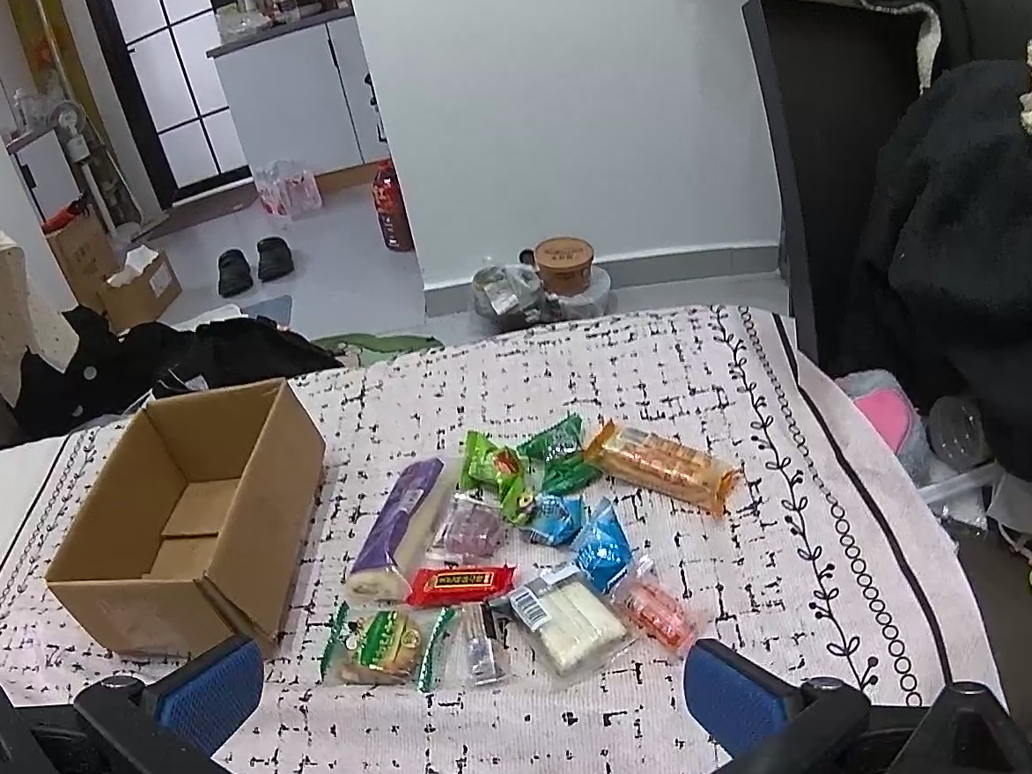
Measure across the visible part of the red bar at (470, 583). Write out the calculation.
Actual size ≈ 7.1 cm
Edges: (409, 588), (514, 581)
Size in pixels = √((514 - 409)² + (588 - 581)²) = 105 px
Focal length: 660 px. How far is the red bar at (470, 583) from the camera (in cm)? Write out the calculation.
Distance = focal length · actual size / size in pixels = 660 · 7.1 / 105 = 44.6 cm
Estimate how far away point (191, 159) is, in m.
2.837
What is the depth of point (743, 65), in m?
1.162
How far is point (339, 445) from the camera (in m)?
0.582
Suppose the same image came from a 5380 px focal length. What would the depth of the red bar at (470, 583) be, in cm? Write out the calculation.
Distance = focal length · actual size / size in pixels = 5380 · 7.1 / 105 = 363.8 cm
